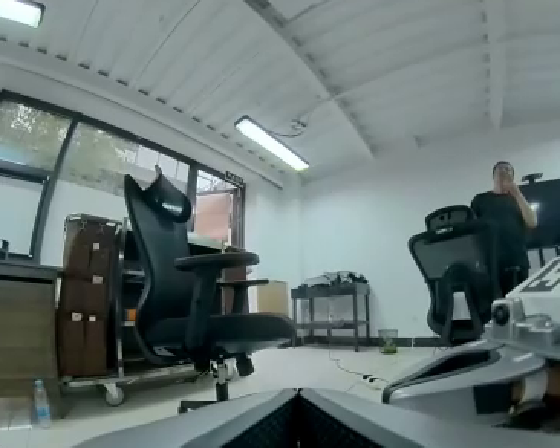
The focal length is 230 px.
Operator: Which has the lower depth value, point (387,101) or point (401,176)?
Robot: Point (387,101).
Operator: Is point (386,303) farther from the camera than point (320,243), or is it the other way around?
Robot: Point (320,243).
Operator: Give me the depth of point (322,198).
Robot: About 384 cm.
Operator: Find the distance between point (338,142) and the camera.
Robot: About 336 cm.
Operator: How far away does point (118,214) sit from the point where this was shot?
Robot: About 237 cm.
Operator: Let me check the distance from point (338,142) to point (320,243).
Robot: About 153 cm.
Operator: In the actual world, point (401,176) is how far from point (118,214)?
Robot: About 358 cm.
